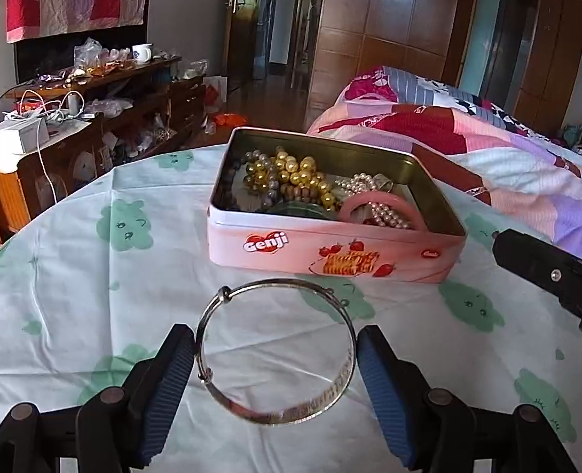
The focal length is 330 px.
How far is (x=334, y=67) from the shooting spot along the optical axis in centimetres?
278.2

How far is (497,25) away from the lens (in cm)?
255.2

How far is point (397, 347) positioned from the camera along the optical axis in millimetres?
196

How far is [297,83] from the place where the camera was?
3642 millimetres

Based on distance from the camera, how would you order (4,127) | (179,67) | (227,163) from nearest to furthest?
(227,163), (4,127), (179,67)

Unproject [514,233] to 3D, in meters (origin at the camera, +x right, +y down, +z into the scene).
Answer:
(0.105, -0.002, 0.127)

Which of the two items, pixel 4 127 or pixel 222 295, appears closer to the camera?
pixel 222 295

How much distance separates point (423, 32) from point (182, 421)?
3.192 metres

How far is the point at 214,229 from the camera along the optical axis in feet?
0.708

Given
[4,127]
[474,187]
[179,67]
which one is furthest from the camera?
[179,67]

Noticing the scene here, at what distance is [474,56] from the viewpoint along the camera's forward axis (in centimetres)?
286.5

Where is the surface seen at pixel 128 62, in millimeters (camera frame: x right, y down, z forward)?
(-700, -771, 1161)

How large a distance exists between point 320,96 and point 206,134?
1443 mm

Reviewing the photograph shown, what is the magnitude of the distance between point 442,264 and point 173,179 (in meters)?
0.259

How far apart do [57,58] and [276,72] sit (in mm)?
3393

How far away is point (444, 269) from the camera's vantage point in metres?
0.246

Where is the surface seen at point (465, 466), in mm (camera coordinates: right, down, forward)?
(38, 48, 50)

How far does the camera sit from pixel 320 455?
13.5 cm

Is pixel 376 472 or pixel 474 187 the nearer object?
pixel 376 472

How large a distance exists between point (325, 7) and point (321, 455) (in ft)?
10.579

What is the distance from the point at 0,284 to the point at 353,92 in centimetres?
149.0

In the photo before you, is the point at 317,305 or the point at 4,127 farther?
the point at 4,127

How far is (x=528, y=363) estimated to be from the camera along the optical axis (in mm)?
188
